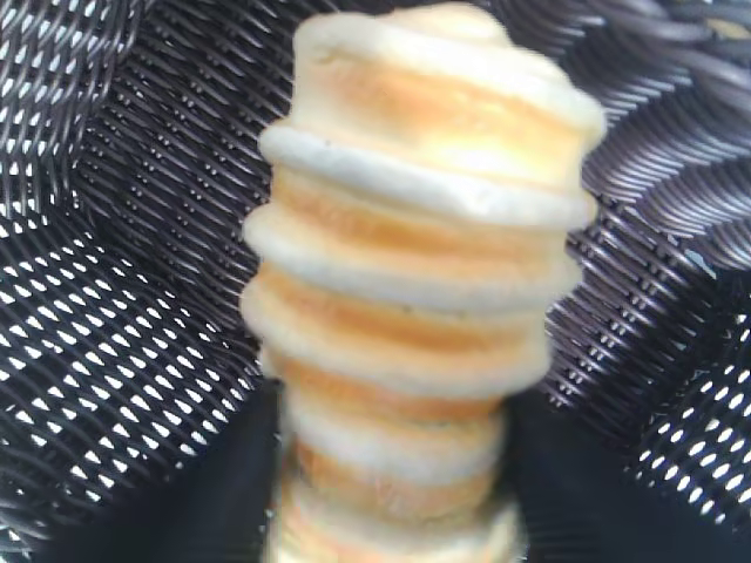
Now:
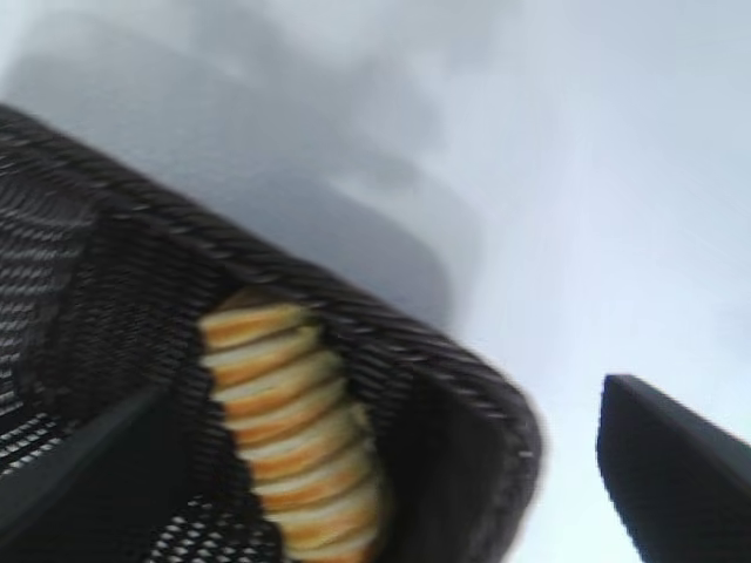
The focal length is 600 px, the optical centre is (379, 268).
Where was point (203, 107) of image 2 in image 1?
out of view
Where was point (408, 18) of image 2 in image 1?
out of view
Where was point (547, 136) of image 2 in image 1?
out of view
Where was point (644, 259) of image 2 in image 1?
out of view
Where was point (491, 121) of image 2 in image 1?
out of view
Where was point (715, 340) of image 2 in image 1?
out of view
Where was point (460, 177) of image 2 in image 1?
out of view
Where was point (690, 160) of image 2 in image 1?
out of view
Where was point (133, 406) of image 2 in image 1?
on the gripper
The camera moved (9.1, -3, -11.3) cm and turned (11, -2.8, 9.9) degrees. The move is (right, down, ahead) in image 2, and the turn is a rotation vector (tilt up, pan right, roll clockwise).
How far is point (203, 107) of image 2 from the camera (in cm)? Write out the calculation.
In image 1: out of view, so can't triangulate
Depth ~ 32.3 cm
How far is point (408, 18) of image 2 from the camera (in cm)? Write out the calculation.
In image 1: out of view, so can't triangulate
Depth ~ 31.5 cm
